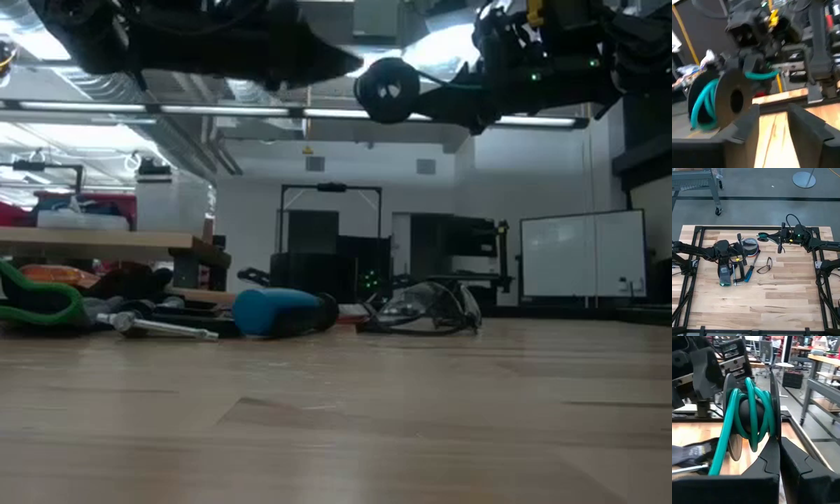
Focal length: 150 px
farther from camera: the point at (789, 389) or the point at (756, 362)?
I think the point at (789, 389).
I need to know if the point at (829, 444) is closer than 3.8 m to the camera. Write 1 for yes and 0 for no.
1
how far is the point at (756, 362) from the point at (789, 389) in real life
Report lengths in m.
About 2.19 m.
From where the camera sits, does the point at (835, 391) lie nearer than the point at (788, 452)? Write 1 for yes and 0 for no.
0
